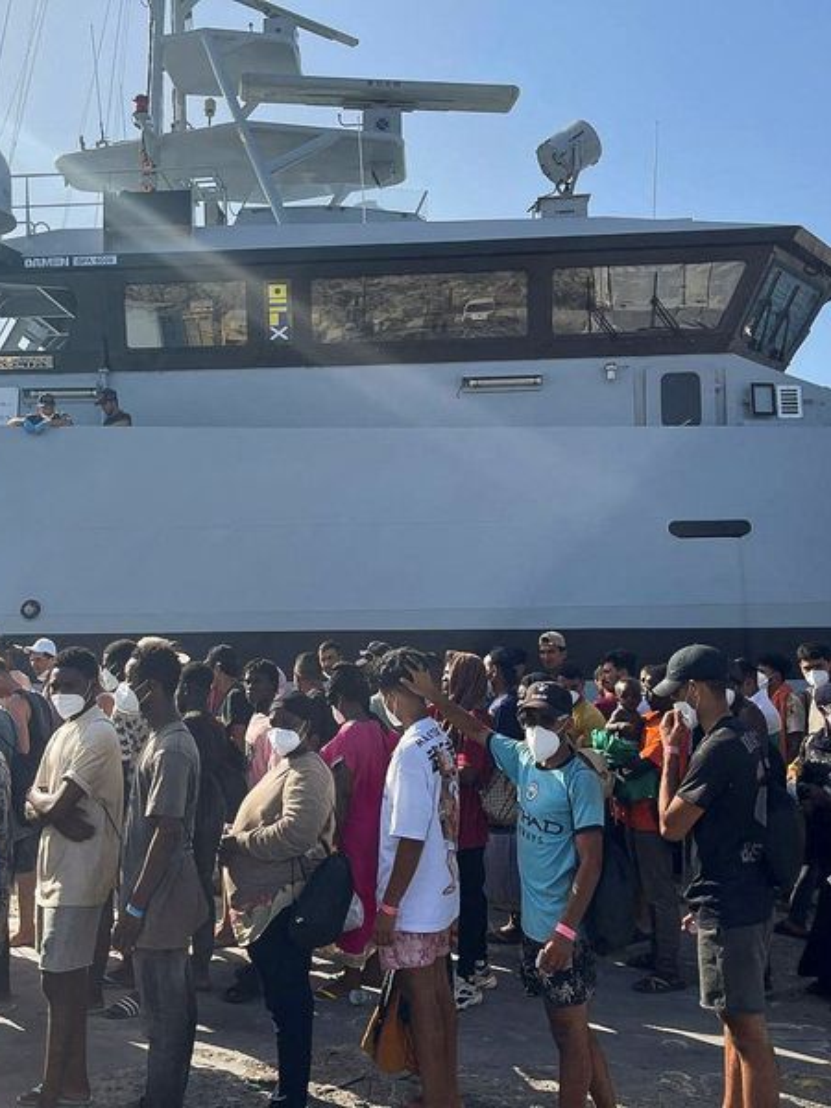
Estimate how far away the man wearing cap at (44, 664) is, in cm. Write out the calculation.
Opposite edges: (49, 638), (38, 687)
Actual span ≈ 34.5 cm
Span in the image = √((49 − 38)² + (687 − 638)²) = 50 px
Focal length ≈ 1080 px
Distance = focal length × actual span / span in the image = 1080 × 34.5 / 50 = 745.2 cm
